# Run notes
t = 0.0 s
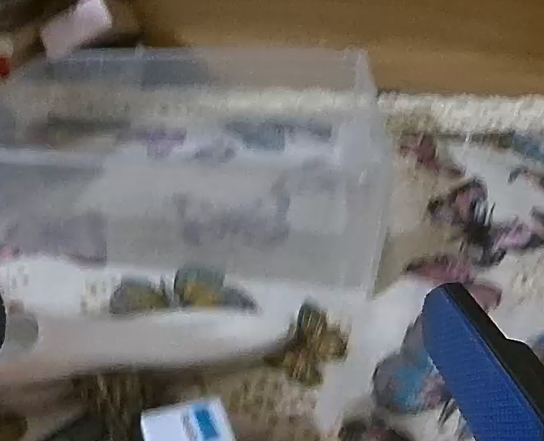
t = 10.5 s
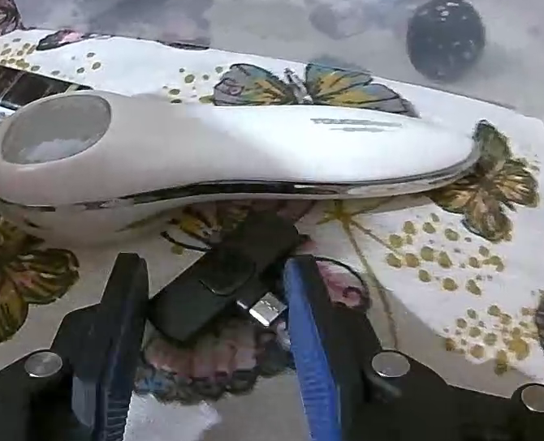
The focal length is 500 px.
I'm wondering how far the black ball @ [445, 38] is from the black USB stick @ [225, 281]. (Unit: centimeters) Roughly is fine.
Approximately 11 cm.
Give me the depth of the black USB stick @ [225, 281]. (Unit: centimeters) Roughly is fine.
Maybe 13 cm.
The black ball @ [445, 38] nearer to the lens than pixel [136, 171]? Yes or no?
No
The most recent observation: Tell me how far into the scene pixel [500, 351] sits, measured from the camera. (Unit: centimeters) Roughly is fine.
Looks like 12 cm.
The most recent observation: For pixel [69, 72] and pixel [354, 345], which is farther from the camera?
Pixel [69, 72], I'd say.
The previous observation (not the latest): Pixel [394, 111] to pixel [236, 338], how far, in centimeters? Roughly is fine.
Somewhere around 27 cm.
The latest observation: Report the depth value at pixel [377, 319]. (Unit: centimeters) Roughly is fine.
13 cm or so.
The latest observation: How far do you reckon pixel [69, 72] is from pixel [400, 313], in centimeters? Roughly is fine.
It comes to 16 cm.
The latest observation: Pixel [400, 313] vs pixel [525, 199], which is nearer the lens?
Looks like pixel [400, 313].
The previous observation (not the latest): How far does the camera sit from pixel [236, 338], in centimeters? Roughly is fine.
About 21 cm.
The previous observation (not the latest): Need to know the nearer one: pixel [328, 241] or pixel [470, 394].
Pixel [470, 394] is closest.
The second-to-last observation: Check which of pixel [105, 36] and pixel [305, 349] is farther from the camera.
The farther one is pixel [105, 36].
